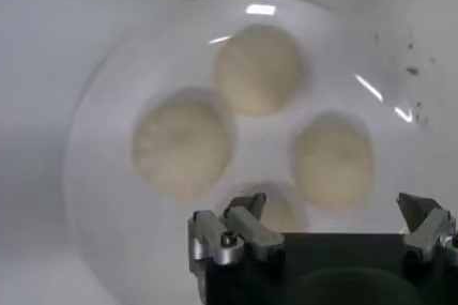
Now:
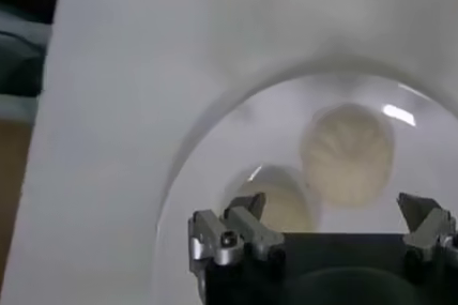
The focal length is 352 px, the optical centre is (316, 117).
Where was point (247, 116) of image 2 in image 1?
[152, 34]
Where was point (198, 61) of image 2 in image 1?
out of view
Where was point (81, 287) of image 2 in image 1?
out of view
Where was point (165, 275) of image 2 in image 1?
[85, 200]
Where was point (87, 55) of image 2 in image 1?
out of view
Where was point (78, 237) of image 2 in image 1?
out of view
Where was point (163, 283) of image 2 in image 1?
[83, 208]
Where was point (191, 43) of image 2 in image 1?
out of view
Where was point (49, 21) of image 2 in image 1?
out of view
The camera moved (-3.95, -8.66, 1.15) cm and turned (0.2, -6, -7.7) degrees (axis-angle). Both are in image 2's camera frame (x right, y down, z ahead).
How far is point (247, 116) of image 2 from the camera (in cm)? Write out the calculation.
Match in image 1: (152, 34)
Lens distortion: small
With the camera's turn undone = (152, 34) rotated by (-0.2, 6, 7.7) degrees = (207, 21)
Parallax in y = 21 - 116 = -95 px
Pixels from centre = 21 - 117 = -96 px
Depth = (focal length · move down - pixels from centre · move ahead) / parallax = (352 · (-8.66) - (-96) · 1.15) / (-95) = (-3048.32 - (-110.4)) / (-95) = -2937.92 / (-95) = 30.9 cm
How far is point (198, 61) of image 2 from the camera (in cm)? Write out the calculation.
Match in image 1: out of view, so can't triangulate
Depth ≈ 32.0 cm
